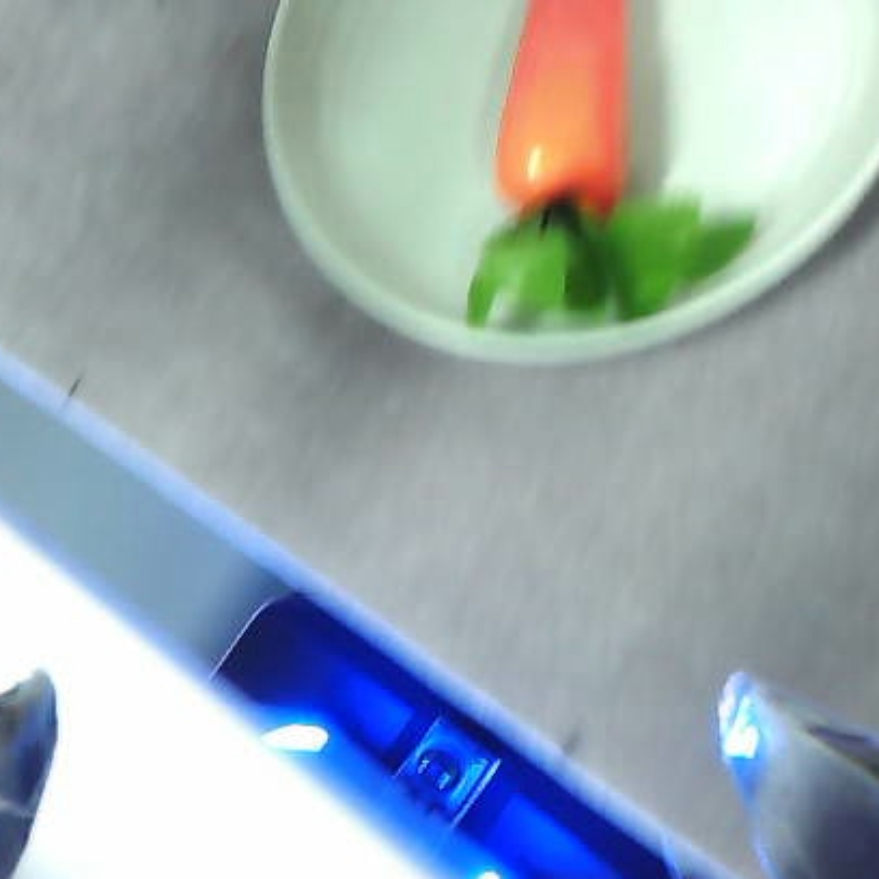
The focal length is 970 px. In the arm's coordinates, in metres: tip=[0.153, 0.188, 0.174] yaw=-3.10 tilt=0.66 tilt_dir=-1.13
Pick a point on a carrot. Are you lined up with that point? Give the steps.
Carrot: at (565, 149)
Spot straight below the gripper: (551, 724)
Error right in the image ≈ 0.014 m
Error up in the image ≈ 0.159 m
Image right, in the arm's axes = (cos(yaw), sin(yaw)) = (cos(-3.10), sin(-3.10)) = (-0.999, -0.042)
Image up, in the arm's axes = (-sin(yaw), cos(yaw)) = (0.042, -0.999)
Move = error right × image right + error up × image up = 0.014 × (-0.999, -0.042) + 0.159 × (0.042, -0.999) = (-0.007, -0.159) m
Goal = tip + move = (0.153, 0.188) + (-0.007, -0.159) = (0.146, 0.029) m
Length of the move = √((-0.007)² + (-0.159)²) = 0.159 m
Lined up (within 0.02 m)? 0.159 ≥ 0.02, so no
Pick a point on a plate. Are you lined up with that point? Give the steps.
Plate: at (772, 106)
Spot straight below the gripper: (551, 724)
Error right in the image ≈ 0.073 m
Error up in the image ≈ 0.185 m
Image right, in the arm's axes = (cos(yaw), sin(yaw)) = (cos(-3.10), sin(-3.10)) = (-0.999, -0.042)
Image up, in the arm's axes = (-sin(yaw), cos(yaw)) = (0.042, -0.999)
Move = error right × image right + error up × image up = 0.073 × (-0.999, -0.042) + 0.185 × (0.042, -0.999) = (-0.065, -0.188) m
Goal = tip + move = (0.153, 0.188) + (-0.065, -0.188) = (0.088, 0.000) m
Length of the move = √((-0.065)² + (-0.188)²) = 0.199 m
Lined up (within 0.02 m)? 0.199 ≥ 0.02, so no
